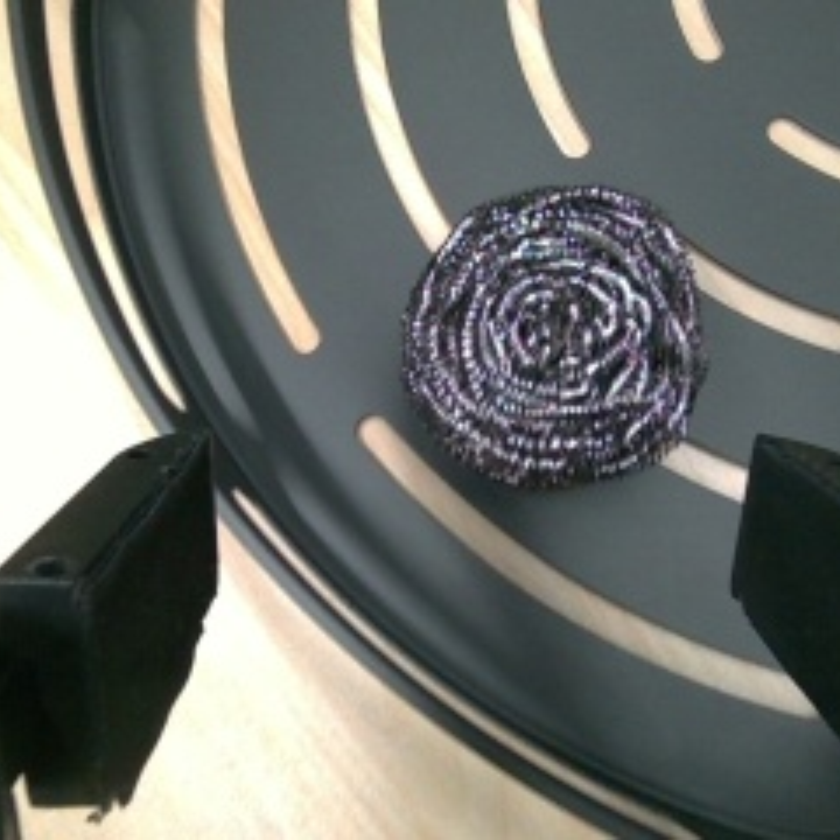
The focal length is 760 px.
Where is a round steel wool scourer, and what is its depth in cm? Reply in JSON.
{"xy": [554, 358], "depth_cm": 13.7}
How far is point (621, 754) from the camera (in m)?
0.165
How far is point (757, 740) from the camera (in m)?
0.163
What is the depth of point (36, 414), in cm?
18.6
